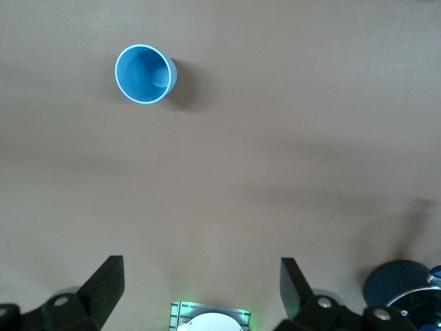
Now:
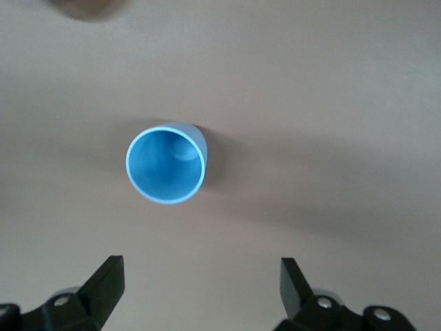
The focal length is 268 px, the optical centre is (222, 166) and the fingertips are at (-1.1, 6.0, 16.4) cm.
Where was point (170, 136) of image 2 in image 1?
[150, 63]
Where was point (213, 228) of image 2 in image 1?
[189, 143]
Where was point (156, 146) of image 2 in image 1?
[139, 69]
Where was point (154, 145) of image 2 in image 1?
[137, 67]
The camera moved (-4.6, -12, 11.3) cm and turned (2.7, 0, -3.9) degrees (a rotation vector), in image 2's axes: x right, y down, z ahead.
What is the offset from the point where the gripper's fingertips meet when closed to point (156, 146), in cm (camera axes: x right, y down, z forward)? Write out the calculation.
In image 1: (139, 69)
Lens distortion: small
Without the rotation = (139, 69) rotated by (-2.7, 0, 3.9) degrees = (147, 78)
Disparity in y = 78 − 146 = -68 px
Pixels from centre = 78 − 166 = -88 px
Depth = (focal length × move down − pixels from centre × move ahead) / disparity = (268 × (-12) − (-88) × 11.3) / (-68) = (-3216 − (-994.4)) / (-68) = -2221.6 / (-68) = 32.7 cm
Right of the camera = (x − centre x) × depth / focal length = (156 − 222) × 32.7 / 268 = -8.1 cm
Down from the camera = (y − centre y) × depth / focal length = (146 − 166) × 32.7 / 268 = -2.4 cm
From the fingertips = (right, down, depth) − fingertips = (-8.1, -2.4, 32.7) − (-1.1, 6.0, 16.4) = (-7.0, -8.4, 16.3) cm
Would the fingertips close on that exact spot? no
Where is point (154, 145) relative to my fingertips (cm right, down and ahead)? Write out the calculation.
In image 1: (137, 67)
Lens distortion: small
Without the rotation = (137, 67) rotated by (-2.7, 0, 3.9) degrees = (145, 76)
Disparity in y = 76 − 145 = -69 px
Pixels from centre = 76 − 166 = -90 px
Depth = (focal length × move down − pixels from centre × move ahead) / disparity = (268 × (-12) − (-90) × 11.3) / (-69) = (-3216 − (-1017)) / (-69) = -2199 / (-69) = 31.9 cm
Right of the camera = (x − centre x) × depth / focal length = (154 − 222) × 31.9 / 268 = -8.1 cm
Down from the camera = (y − centre y) × depth / focal length = (145 − 166) × 31.9 / 268 = -2.5 cm
From the fingertips = (right, down, depth) − fingertips = (-8.1, -2.5, 31.9) − (-1.1, 6.0, 16.4) = (-7.0, -8.5, 15.5) cm
Would the fingertips close on that exact spot? no
